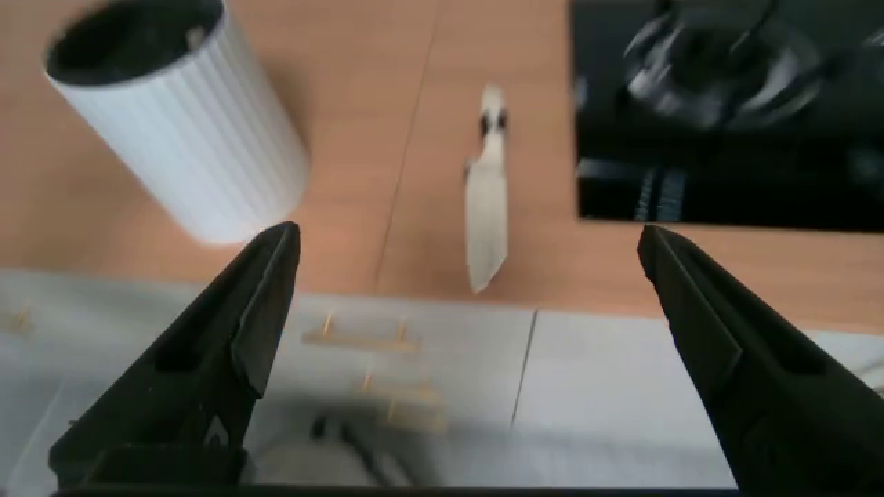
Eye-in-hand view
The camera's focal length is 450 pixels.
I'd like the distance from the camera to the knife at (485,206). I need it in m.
I'd say 0.458 metres.

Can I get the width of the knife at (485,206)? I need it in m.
Roughly 0.044 metres.

